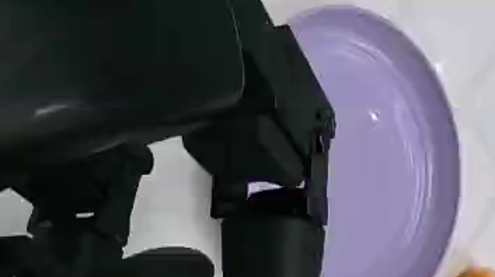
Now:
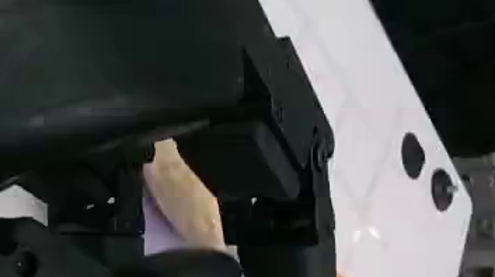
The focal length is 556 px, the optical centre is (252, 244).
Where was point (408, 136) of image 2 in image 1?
out of view
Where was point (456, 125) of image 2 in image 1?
out of view
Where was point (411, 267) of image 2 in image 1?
out of view
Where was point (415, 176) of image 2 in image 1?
out of view
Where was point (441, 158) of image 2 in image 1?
out of view
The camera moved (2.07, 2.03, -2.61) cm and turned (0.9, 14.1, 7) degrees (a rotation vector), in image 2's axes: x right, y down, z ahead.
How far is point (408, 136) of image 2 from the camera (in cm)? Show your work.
Same point in image 1: out of view, so can't triangulate
Depth by eye ≈ 67.8 cm
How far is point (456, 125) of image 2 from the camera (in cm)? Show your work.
Same point in image 1: out of view, so can't triangulate
Depth by eye ≈ 101.9 cm
